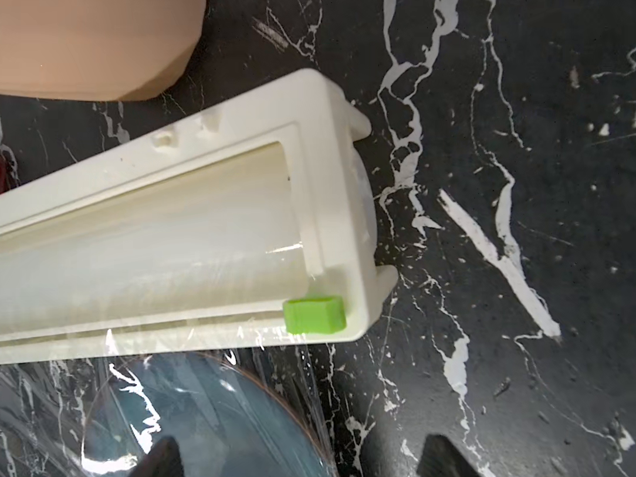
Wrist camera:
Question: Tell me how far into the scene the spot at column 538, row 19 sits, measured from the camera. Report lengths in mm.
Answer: about 177 mm

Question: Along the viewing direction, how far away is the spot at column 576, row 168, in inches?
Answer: about 7.0 in

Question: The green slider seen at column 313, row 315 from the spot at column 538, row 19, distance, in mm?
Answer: about 157 mm

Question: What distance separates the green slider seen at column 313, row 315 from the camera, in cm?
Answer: about 13.8 cm

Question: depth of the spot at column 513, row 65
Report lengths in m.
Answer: about 0.182 m

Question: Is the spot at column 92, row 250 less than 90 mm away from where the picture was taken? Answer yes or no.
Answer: no

